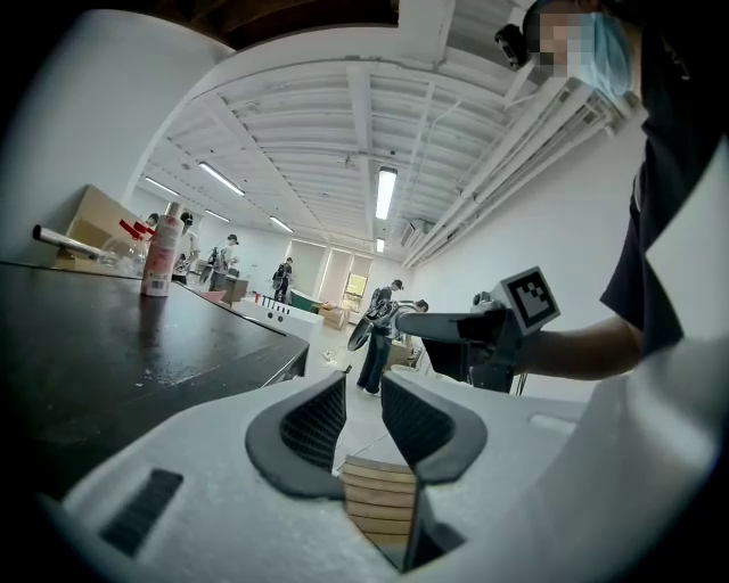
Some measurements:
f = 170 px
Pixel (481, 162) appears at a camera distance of 1.2 meters.
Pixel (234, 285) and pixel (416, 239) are 4.4 meters apart.
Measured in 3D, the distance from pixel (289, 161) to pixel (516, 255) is 3.2 meters.
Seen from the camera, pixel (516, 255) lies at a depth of 1.3 meters.
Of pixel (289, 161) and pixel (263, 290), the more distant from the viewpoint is pixel (263, 290).
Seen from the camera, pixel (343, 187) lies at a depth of 2.7 meters.
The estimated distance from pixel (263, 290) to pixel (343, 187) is 3.6 meters.
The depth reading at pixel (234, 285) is 3.5 meters.
